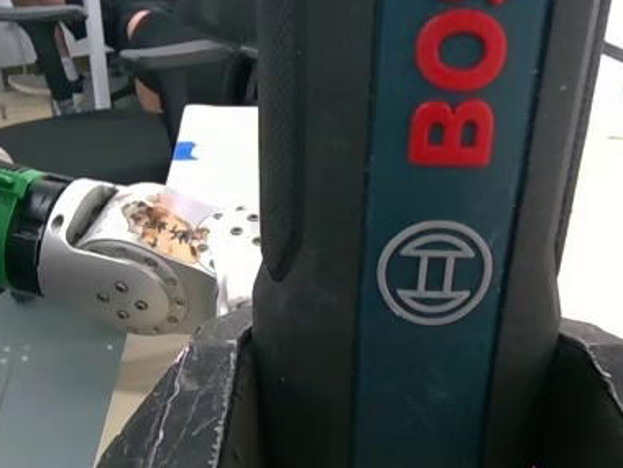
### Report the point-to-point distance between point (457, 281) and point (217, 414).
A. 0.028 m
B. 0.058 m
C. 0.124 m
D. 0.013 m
A. 0.028 m

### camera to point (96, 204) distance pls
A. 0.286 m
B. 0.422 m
A. 0.286 m

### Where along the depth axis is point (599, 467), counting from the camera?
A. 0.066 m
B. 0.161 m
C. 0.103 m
A. 0.066 m

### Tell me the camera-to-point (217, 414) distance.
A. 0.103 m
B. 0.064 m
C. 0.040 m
B. 0.064 m

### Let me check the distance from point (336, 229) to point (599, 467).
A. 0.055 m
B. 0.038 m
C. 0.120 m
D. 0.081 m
B. 0.038 m

